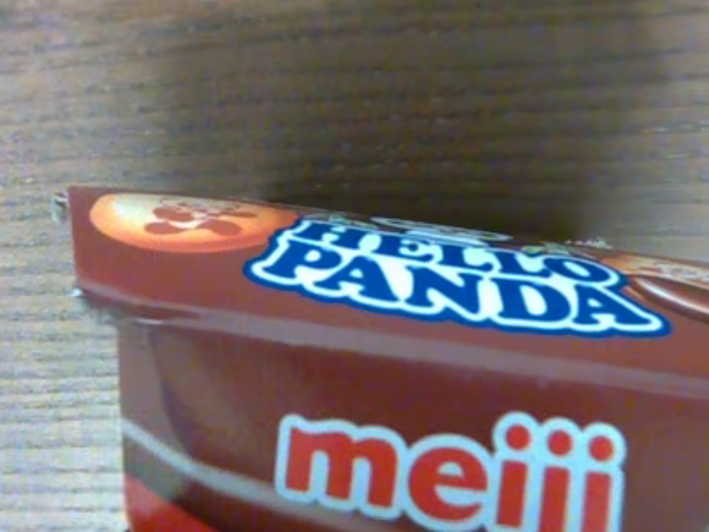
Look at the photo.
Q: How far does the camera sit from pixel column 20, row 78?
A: Its depth is about 9.0 centimeters.
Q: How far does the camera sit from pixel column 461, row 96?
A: Its depth is about 8.4 centimeters.
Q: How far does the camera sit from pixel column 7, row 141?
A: Its depth is about 9.3 centimeters.
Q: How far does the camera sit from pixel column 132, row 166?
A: Its depth is about 9.2 centimeters.
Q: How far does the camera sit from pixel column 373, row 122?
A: Its depth is about 8.6 centimeters.
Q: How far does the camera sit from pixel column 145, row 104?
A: Its depth is about 8.9 centimeters.
